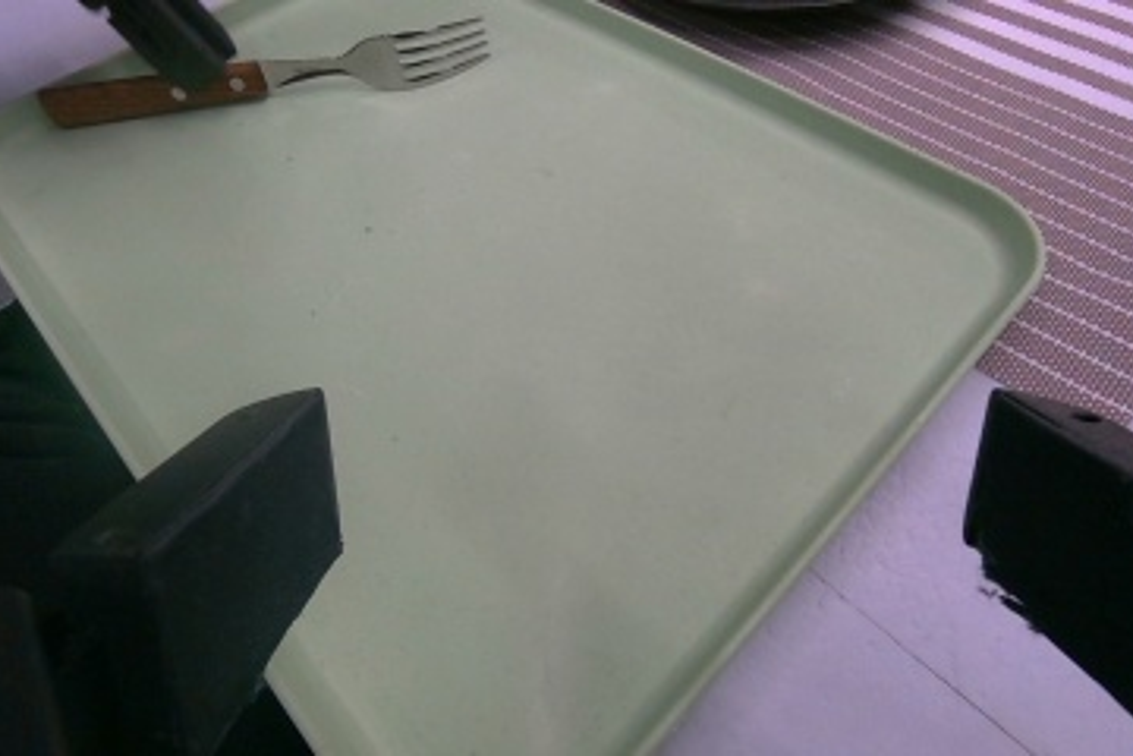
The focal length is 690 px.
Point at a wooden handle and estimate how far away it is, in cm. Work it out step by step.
Location: (95, 102)
Opposite edges: (47, 109), (262, 81)
Size in pixels = sqrt((262 - 47)^2 + (109 - 81)^2) = 217 px
Real size: about 9.5 cm
Depth = focal length * real size / size in pixels = 690 * 9.5 / 217 = 30.2 cm
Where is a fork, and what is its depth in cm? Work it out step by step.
Location: (410, 58)
Opposite edges: (51, 117), (483, 47)
Size in pixels = sqrt((483 - 51)^2 + (117 - 47)^2) = 438 px
Real size: about 19.8 cm
Depth = focal length * real size / size in pixels = 690 * 19.8 / 438 = 31.2 cm
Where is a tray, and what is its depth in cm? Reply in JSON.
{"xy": [631, 294], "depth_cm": 23.7}
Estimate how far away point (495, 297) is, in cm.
24.0
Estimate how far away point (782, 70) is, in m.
0.304
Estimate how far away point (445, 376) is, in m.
0.223
